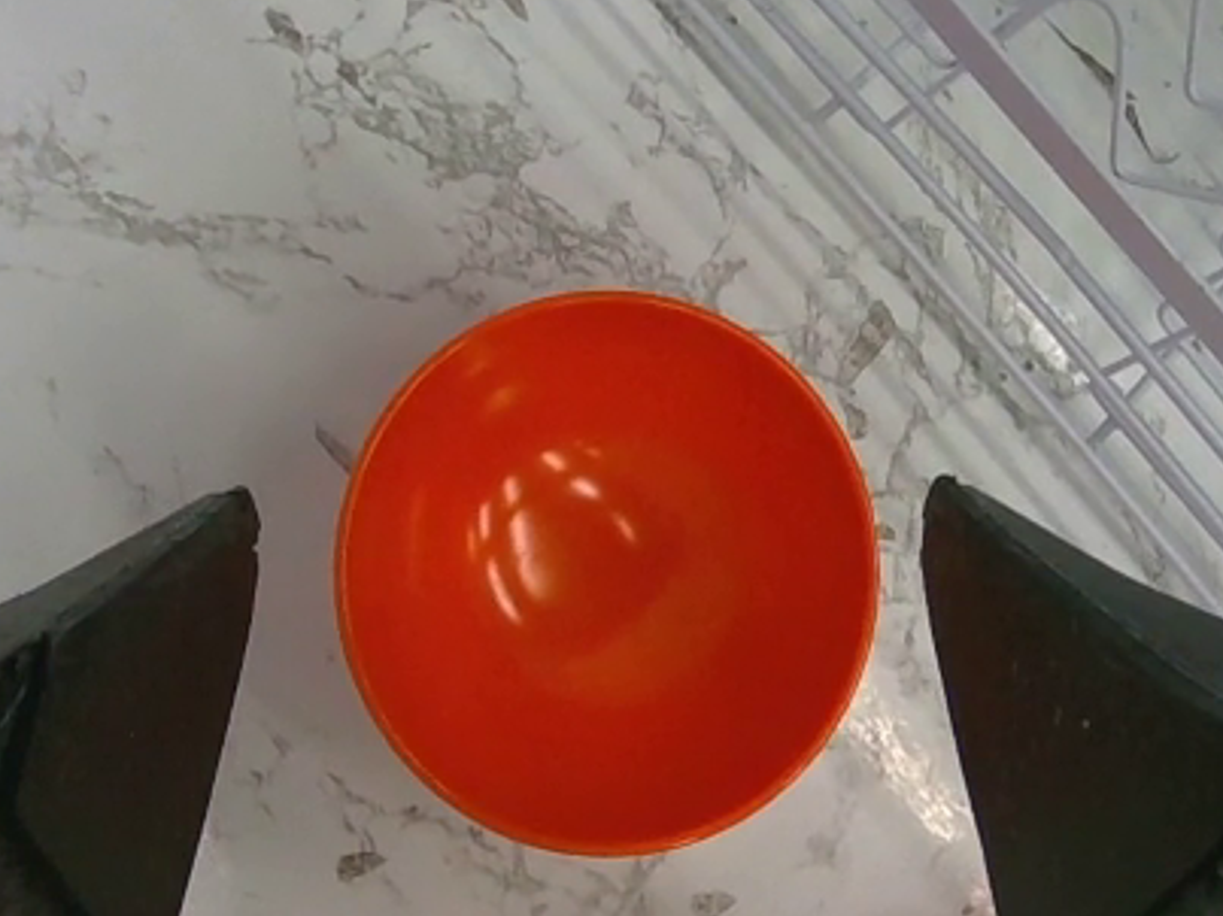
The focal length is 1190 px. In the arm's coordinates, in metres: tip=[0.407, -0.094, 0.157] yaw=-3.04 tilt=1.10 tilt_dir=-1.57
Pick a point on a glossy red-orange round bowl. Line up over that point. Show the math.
Glossy red-orange round bowl: pixel (605, 562)
Spot straight below the gripper: (491, 565)
Error right in the image ≈ 0.026 m
Error up in the image ≈ 0.001 m
Image right, in the arm's axes = (cos(yaw), sin(yaw)) = (cos(-3.04), sin(-3.04)) = (-0.995, -0.101)
Image up, in the arm's axes = (-sin(yaw), cos(yaw)) = (0.101, -0.995)
Move = error right * image right + error up * image up = 0.026 * (-0.995, -0.101) + 0.001 * (0.101, -0.995) = (-0.026, -0.004) m
New position = tip + move = (0.407, -0.094) + (-0.026, -0.004) = (0.381, -0.098) m
Distance to move = sqrt((-0.026)^2 + (-0.004)^2) = 0.026 m
Already lined up (within 0.02 m)? 0.026 >= 0.02, so no
